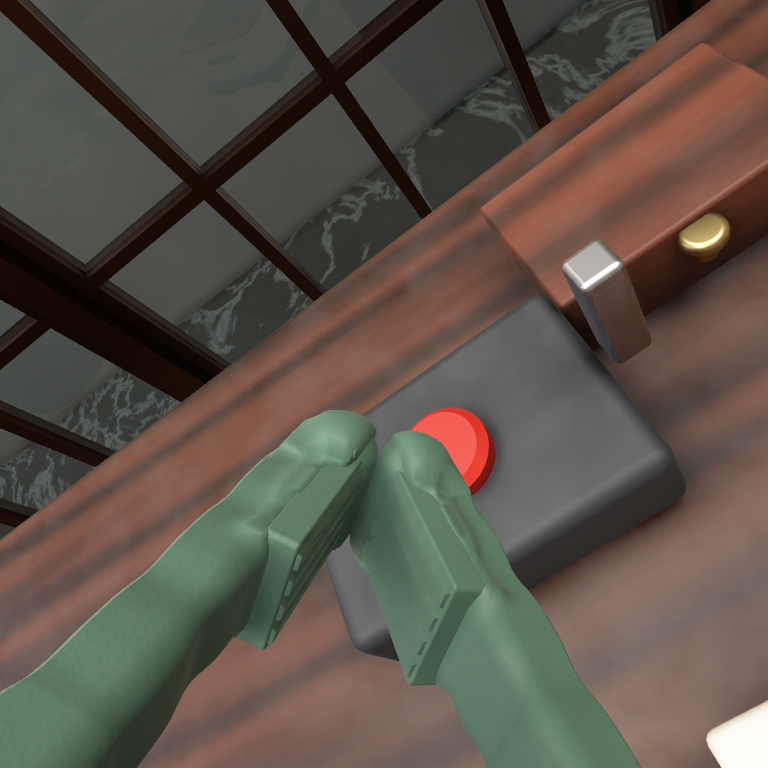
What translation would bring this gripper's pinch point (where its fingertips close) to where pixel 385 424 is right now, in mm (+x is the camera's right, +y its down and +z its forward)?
(5, 1, 189)

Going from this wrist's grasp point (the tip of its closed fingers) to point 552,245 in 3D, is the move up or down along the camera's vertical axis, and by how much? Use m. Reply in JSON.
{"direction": "up", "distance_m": 0.088}

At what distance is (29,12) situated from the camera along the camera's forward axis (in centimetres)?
77.0

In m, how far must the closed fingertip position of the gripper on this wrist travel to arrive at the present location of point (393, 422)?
0.187

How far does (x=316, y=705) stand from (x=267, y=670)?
0.038 metres

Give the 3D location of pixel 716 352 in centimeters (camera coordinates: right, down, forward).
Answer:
(15.9, -1.5, 30.7)

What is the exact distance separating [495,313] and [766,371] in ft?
0.476

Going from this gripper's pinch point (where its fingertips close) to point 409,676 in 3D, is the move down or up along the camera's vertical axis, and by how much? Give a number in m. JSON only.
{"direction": "down", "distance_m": 0.027}

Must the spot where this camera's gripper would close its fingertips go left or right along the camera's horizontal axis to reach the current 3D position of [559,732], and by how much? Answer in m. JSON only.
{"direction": "right", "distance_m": 0.026}

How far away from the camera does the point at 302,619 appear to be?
14.01 inches

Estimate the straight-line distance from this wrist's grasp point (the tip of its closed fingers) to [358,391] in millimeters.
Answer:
276

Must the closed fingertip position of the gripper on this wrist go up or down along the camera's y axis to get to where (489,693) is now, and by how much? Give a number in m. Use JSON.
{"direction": "down", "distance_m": 0.024}

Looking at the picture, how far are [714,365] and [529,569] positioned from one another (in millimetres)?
132

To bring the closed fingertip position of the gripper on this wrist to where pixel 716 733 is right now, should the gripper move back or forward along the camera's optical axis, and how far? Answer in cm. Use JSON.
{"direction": "forward", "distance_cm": 6.9}

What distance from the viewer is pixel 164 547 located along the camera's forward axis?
435 millimetres

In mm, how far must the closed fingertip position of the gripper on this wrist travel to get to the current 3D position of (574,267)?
139

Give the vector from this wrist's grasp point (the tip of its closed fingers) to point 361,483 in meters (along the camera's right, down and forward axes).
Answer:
(0.000, -0.001, -0.013)

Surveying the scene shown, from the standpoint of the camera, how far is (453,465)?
0.123m

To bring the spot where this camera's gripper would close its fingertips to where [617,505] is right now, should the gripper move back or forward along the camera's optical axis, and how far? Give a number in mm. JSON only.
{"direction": "forward", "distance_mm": 125}

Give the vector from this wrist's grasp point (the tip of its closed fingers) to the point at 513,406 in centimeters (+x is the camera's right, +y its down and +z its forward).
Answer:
(6.3, -0.9, 15.7)
